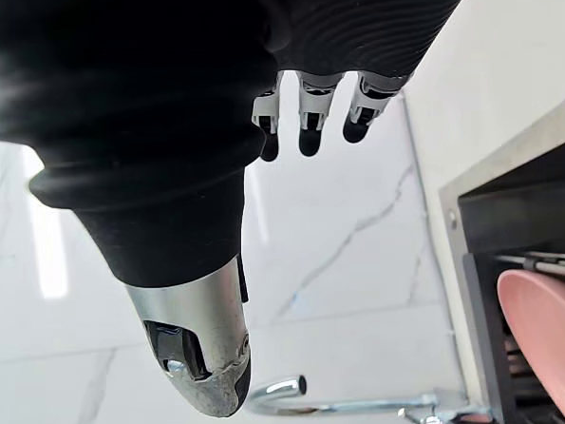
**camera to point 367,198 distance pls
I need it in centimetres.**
54.8 centimetres

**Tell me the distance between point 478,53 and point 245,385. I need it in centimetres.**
32.1 centimetres

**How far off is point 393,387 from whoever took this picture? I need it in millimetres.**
509 millimetres

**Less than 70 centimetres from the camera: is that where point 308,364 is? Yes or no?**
Yes

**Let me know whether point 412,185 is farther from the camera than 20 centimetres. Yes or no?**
Yes

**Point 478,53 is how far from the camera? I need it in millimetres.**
261 millimetres

